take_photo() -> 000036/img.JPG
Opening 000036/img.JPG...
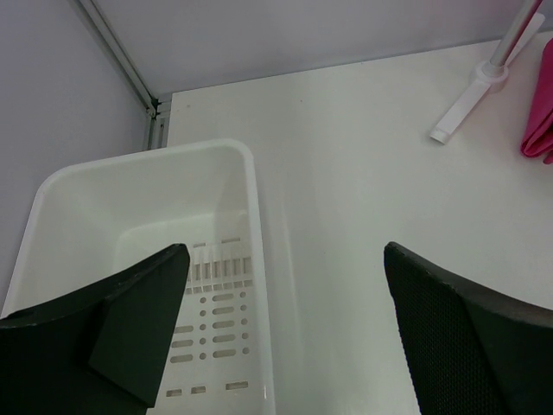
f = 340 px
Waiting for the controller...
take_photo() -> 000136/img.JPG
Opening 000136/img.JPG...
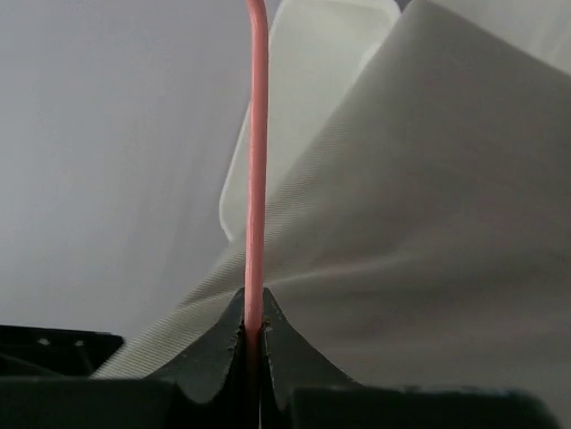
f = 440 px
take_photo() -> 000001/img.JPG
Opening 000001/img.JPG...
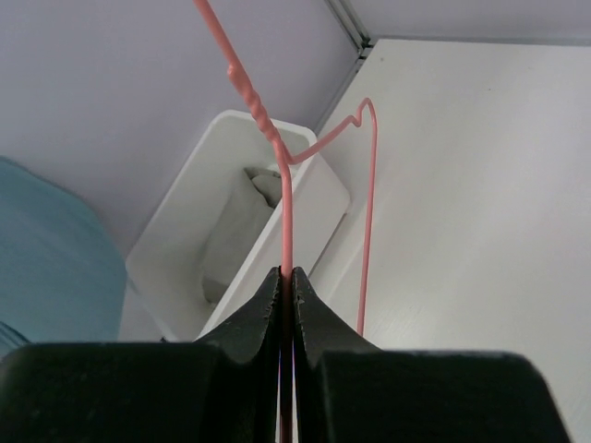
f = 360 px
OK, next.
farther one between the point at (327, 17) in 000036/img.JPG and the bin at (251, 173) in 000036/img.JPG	point at (327, 17) in 000036/img.JPG
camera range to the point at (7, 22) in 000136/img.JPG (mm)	490
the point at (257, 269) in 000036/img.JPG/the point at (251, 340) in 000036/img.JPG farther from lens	point at (251, 340) in 000036/img.JPG
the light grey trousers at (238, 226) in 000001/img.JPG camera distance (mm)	641
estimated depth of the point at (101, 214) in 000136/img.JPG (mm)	641
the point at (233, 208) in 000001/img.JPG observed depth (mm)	681
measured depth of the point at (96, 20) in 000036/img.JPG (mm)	571
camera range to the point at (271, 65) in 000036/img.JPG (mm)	699
